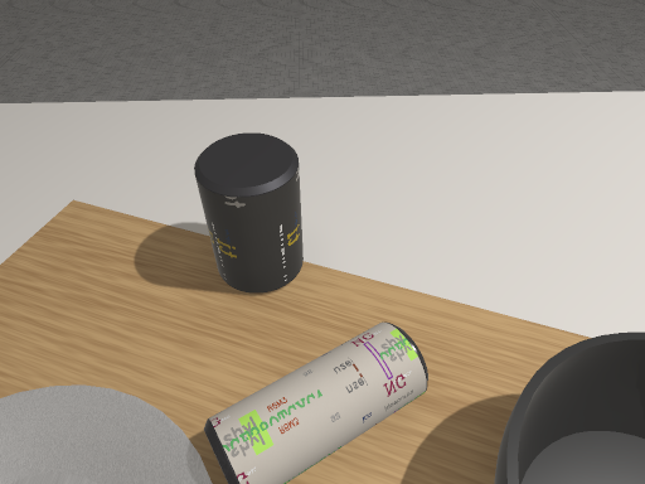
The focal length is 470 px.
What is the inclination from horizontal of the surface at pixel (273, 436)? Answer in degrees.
24°
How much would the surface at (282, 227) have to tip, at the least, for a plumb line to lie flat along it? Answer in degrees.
0°
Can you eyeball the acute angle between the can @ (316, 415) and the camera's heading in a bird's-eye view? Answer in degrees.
58°
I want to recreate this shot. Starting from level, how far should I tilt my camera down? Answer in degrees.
45°
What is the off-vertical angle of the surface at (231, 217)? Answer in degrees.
0°
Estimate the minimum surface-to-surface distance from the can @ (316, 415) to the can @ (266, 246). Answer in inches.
3.4 inches
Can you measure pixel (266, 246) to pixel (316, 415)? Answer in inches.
5.2 inches
